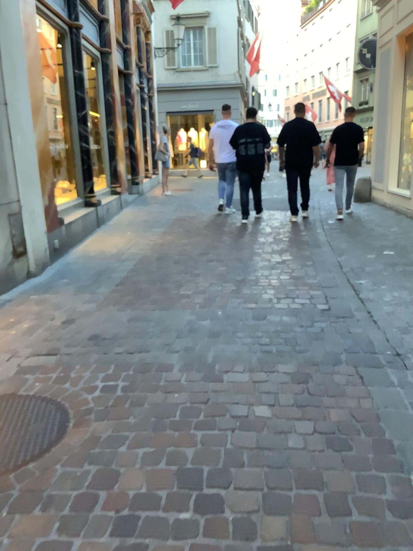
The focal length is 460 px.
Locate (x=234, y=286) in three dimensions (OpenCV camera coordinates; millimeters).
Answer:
(257, 149, 4109)

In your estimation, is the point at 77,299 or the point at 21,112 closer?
the point at 77,299

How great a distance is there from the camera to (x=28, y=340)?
318cm

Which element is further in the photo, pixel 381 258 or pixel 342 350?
pixel 381 258

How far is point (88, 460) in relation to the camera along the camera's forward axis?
1887 millimetres

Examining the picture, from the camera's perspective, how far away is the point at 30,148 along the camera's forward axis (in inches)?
175

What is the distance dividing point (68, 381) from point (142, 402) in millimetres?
530

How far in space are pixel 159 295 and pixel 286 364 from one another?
1.61 m

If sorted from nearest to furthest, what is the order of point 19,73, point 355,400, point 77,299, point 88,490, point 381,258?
point 88,490
point 355,400
point 77,299
point 19,73
point 381,258

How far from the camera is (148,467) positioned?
5.95 feet

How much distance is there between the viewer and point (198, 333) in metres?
3.12

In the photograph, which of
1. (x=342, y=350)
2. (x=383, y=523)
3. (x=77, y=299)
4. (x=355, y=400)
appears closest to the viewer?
(x=383, y=523)

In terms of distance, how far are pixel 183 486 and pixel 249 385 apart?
804mm

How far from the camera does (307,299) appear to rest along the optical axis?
146 inches

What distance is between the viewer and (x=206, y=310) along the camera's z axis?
11.7 ft

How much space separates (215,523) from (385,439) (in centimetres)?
85

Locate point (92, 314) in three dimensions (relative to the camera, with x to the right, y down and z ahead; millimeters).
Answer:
(-878, 348, 3590)

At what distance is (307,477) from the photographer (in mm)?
1723

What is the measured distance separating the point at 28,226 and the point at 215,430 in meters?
3.25

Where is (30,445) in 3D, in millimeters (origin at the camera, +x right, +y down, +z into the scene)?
(-771, 773, 2031)

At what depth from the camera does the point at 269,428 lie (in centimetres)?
203

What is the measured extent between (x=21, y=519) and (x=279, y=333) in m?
1.90

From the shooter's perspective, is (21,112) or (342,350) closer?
(342,350)
